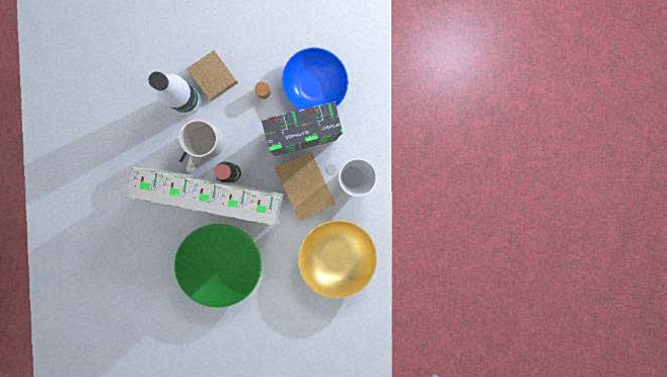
**Question:** Is it the bowl at (217, 266) or the box at (204, 195) that's farther from the camera?
**Answer:** bowl

**Question:** Is it the bottle at (175, 92) or the point at (400, 166) that's farther from the camera?
**Answer:** point at (400, 166)

**Question:** Is it the point at (401, 173) or the point at (40, 97) that's farther from the camera?
**Answer:** point at (401, 173)

**Question:** Is it the point at (169, 196) or the point at (367, 265) that's farther from the camera?
**Answer:** point at (367, 265)

**Question:** Is it the point at (104, 218) or the point at (397, 236) that's farther from the camera?
**Answer:** point at (397, 236)

